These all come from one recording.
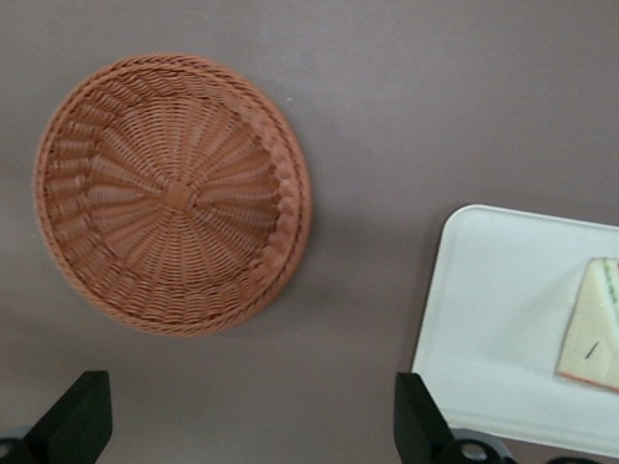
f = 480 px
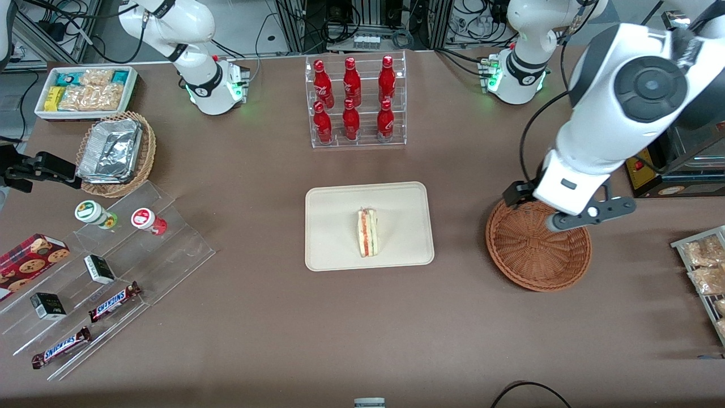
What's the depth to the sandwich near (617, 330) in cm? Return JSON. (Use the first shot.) {"estimate_cm": 54.8}
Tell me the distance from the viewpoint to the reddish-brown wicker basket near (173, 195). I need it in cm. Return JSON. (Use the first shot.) {"estimate_cm": 52.9}
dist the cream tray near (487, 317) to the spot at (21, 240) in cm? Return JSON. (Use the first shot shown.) {"estimate_cm": 55.2}
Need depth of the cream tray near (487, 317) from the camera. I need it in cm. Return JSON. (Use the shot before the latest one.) {"estimate_cm": 55.2}
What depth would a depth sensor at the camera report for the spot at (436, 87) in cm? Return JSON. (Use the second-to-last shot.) {"estimate_cm": 50.5}
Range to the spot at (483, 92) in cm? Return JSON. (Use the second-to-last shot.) {"estimate_cm": 50.4}
